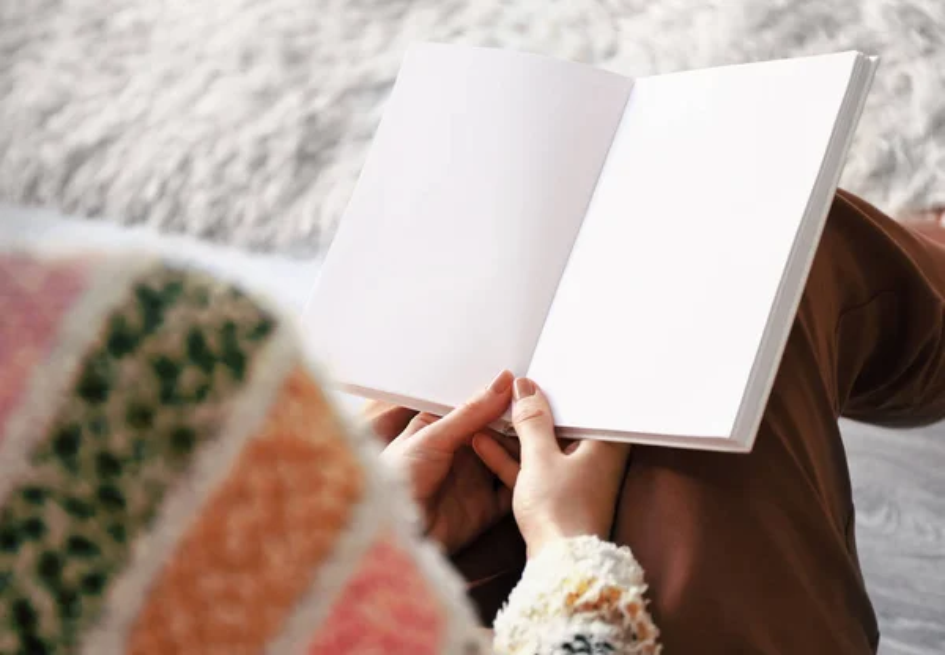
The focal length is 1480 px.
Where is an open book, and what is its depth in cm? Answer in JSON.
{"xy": [588, 238], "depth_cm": 76.6}
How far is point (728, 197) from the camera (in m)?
0.707
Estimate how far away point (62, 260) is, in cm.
38.8
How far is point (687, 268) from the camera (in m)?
0.704
